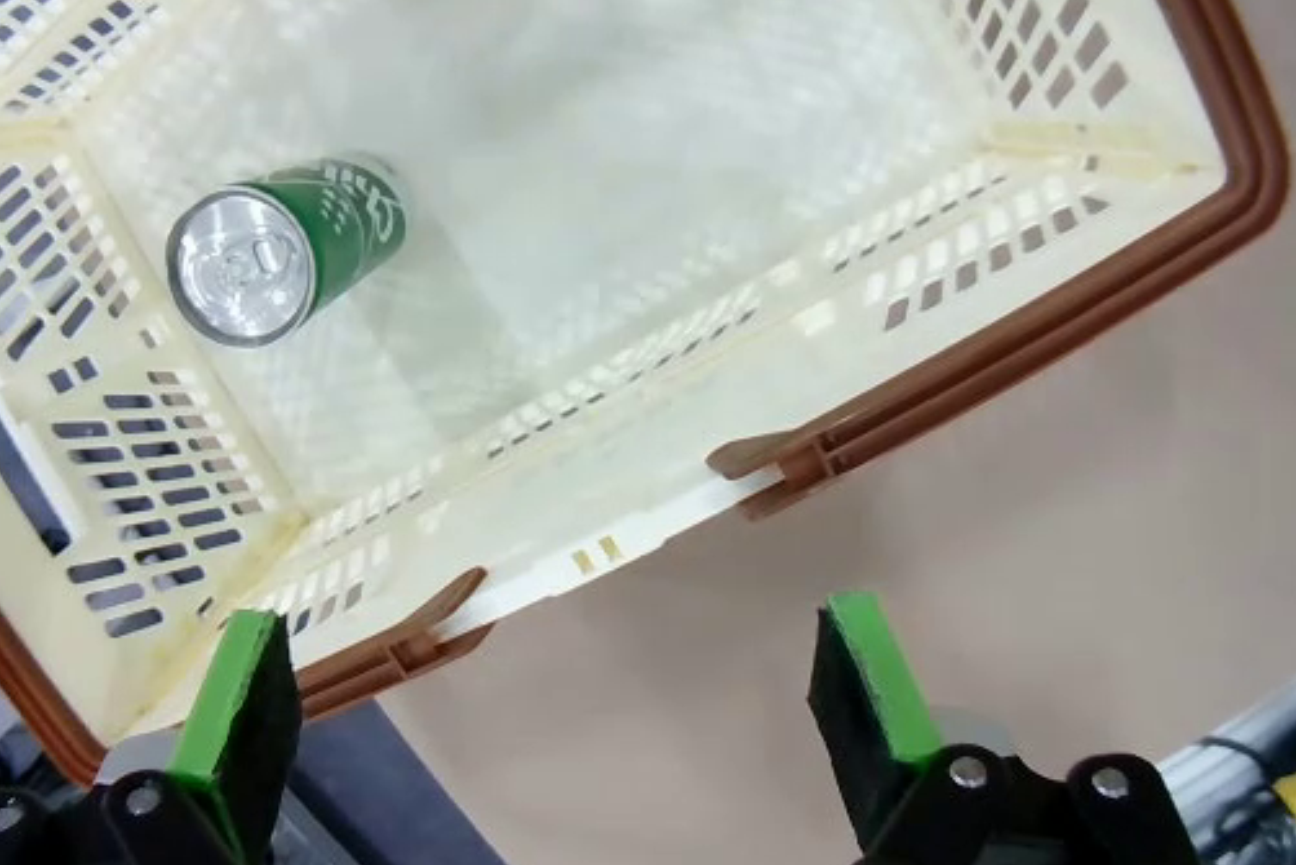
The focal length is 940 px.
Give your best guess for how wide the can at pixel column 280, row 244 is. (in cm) It measures about 4.5 cm.
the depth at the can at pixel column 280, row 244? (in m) 0.275 m or so.
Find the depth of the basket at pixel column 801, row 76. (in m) Approximately 0.365 m.
